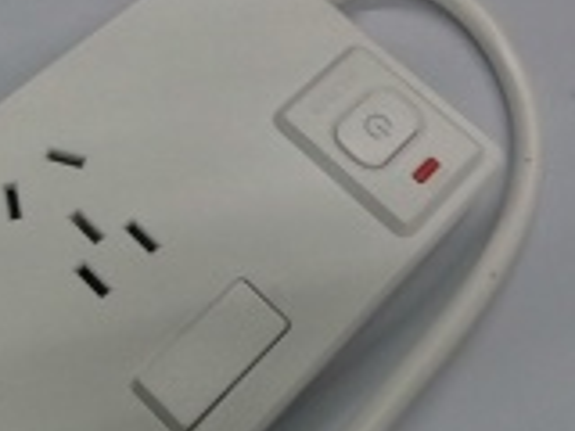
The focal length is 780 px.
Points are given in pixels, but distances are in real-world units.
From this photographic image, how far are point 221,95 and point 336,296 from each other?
0.049m

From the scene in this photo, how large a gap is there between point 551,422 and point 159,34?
0.396 ft

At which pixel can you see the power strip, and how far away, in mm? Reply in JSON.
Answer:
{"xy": [170, 303], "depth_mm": 149}

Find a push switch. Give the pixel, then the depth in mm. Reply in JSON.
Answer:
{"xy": [382, 131], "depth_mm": 164}

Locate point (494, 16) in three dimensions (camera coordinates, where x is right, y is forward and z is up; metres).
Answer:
(0.056, 0.209, 0.054)

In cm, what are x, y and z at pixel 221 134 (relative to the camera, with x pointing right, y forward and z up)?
(-1.4, 16.2, 1.7)

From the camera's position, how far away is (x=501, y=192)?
0.189 m

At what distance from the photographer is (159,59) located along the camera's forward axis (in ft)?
0.549

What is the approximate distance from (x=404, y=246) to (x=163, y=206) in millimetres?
49

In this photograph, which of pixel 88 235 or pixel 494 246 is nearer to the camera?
pixel 88 235

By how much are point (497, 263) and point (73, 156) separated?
0.095 metres

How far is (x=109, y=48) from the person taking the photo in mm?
167

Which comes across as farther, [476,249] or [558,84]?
[558,84]

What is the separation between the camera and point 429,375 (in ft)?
0.530

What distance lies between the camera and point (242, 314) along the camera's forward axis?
150mm

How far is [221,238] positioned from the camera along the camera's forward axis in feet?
0.507

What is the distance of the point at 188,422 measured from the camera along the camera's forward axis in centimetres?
14.2

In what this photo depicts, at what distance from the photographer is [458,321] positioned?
0.549 ft

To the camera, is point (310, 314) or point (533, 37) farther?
point (533, 37)
